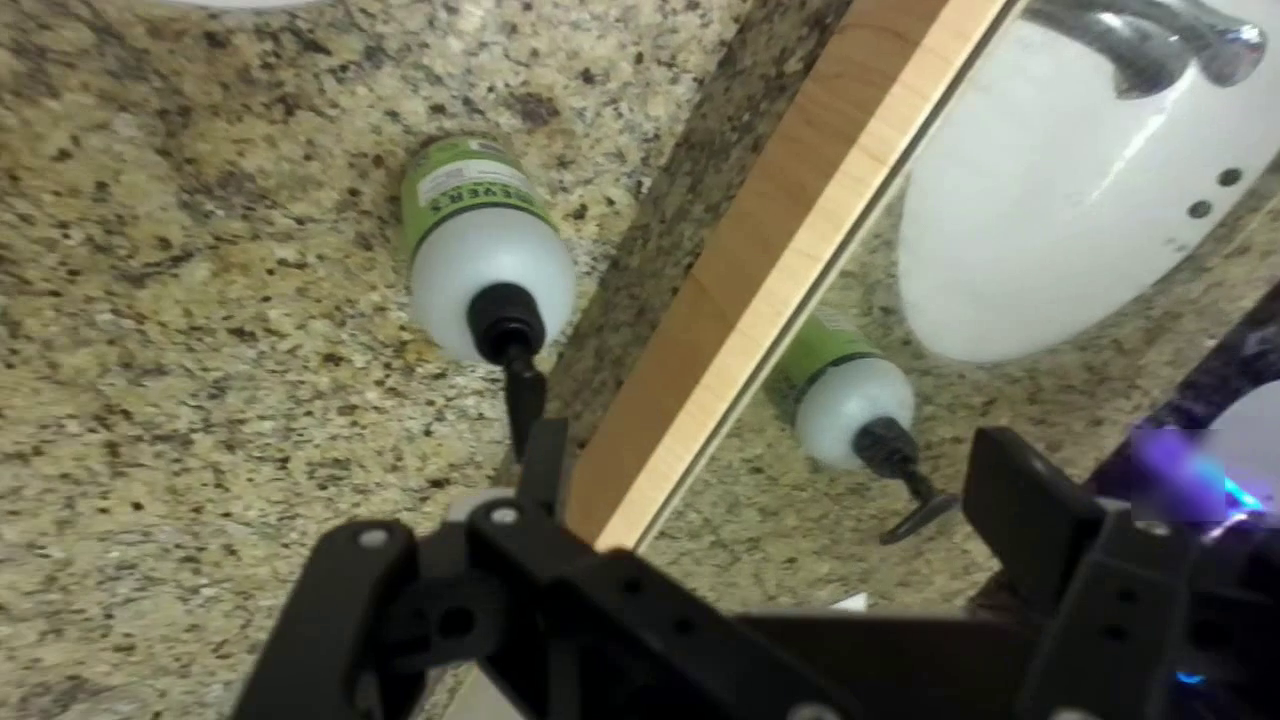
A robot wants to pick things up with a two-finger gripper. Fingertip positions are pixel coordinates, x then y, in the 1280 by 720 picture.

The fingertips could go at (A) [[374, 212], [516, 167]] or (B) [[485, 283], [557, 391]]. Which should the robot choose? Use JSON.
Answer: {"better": "B", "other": "misses"}

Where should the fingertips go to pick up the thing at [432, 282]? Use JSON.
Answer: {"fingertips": [[424, 345], [593, 317]]}

